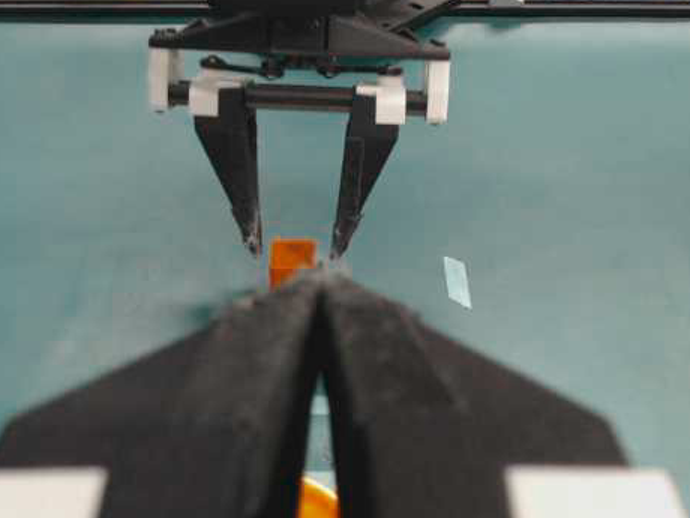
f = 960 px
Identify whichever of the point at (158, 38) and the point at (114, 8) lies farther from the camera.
the point at (114, 8)

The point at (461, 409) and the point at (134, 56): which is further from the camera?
the point at (134, 56)

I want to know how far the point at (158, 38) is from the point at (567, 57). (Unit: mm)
385 millimeters

